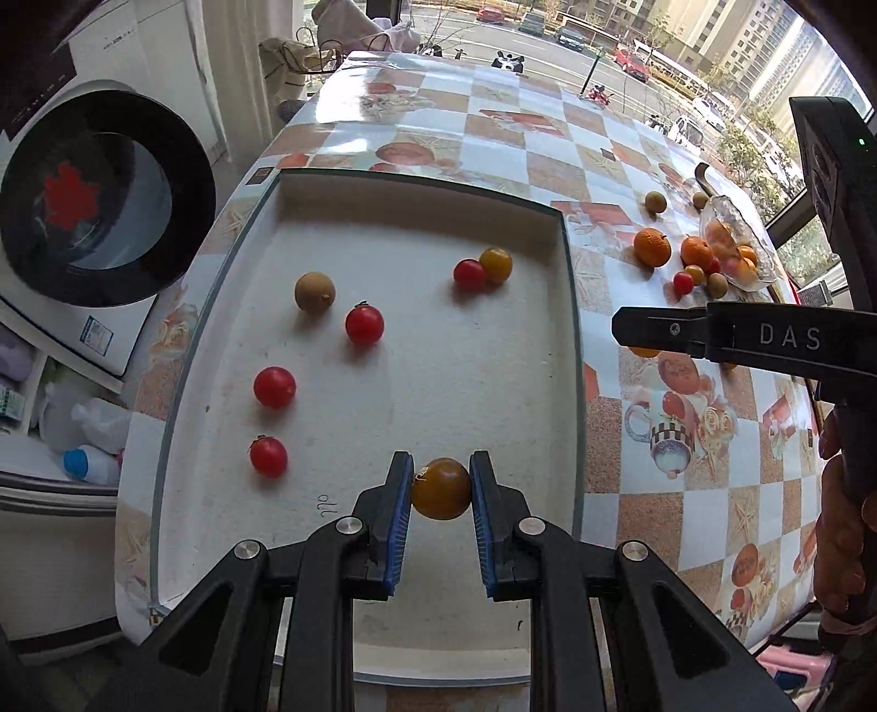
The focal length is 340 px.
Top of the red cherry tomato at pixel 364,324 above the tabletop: 24 millimeters.
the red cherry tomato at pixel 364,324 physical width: 22 millimeters.
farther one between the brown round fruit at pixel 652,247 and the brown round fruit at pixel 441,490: The brown round fruit at pixel 652,247.
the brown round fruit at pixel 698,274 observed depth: 248 millimeters.
